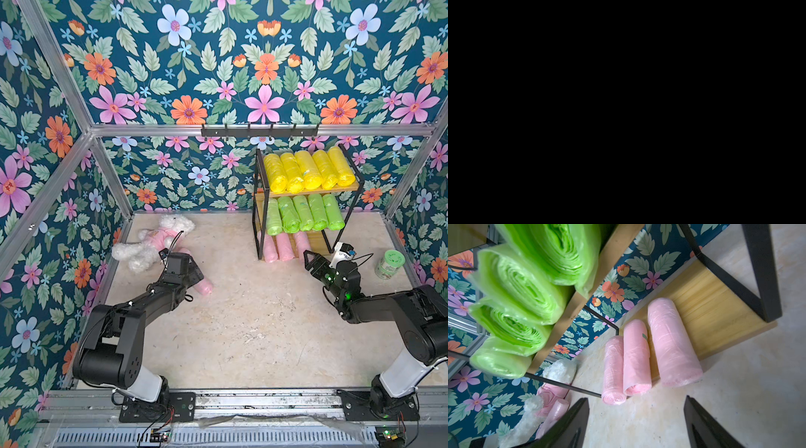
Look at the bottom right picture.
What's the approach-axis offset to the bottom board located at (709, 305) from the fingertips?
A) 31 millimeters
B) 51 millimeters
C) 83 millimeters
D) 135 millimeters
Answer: D
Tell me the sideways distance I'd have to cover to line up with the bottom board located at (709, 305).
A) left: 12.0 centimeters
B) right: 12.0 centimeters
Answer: B
